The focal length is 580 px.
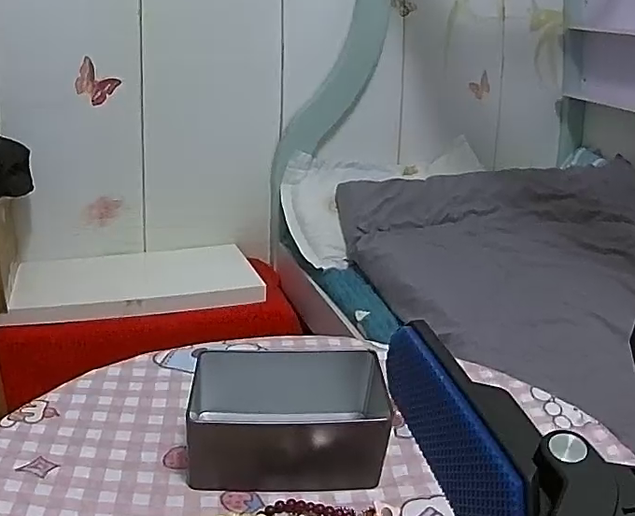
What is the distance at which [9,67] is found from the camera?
127.4 centimetres

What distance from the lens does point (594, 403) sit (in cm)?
83.1

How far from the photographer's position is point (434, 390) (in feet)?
0.335

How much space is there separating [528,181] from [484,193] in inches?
6.55

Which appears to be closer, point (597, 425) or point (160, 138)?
point (597, 425)

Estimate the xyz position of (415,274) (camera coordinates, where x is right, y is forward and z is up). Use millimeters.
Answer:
(212, 1238, -38)

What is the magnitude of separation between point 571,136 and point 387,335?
1309 mm

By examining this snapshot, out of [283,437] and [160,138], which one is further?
[160,138]

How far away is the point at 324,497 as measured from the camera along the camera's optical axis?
15.74 inches

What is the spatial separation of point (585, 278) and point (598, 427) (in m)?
0.811

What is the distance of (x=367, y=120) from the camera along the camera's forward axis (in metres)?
1.704

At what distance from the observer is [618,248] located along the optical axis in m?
1.329

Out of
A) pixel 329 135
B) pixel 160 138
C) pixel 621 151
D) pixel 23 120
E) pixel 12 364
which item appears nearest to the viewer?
pixel 12 364

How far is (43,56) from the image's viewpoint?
51.13 inches

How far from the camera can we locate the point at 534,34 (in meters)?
1.832

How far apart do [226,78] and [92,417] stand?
1.228 meters

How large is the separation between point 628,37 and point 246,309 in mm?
1508

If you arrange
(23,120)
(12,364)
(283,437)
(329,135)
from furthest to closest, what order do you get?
(329,135) → (23,120) → (12,364) → (283,437)

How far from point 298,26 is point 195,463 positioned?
1.385 m

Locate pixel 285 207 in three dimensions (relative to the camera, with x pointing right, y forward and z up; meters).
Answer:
(-0.089, 1.596, 0.138)

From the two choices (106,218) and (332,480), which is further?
(106,218)

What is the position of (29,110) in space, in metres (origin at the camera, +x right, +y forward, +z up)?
(-0.743, 1.335, 0.378)

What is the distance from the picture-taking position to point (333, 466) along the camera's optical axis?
39.6cm
